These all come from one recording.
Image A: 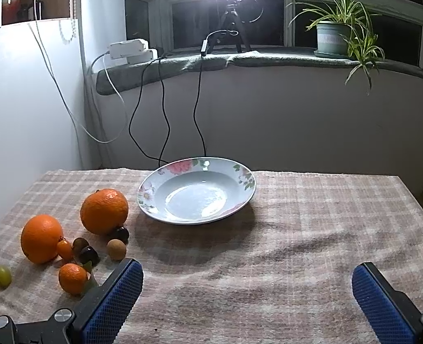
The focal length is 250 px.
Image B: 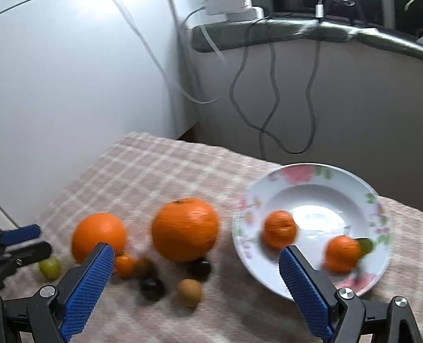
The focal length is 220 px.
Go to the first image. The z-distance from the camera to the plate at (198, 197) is 0.399 m.
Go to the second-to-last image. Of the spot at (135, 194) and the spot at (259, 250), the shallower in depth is the spot at (259, 250).
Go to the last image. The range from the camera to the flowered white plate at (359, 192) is 0.228 m.
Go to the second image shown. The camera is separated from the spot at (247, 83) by 0.549 m.
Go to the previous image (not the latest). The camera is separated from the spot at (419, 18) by 0.925 m.
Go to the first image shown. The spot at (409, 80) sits 0.546 m from the camera.
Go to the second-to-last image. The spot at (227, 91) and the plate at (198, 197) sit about 0.387 m from each other.
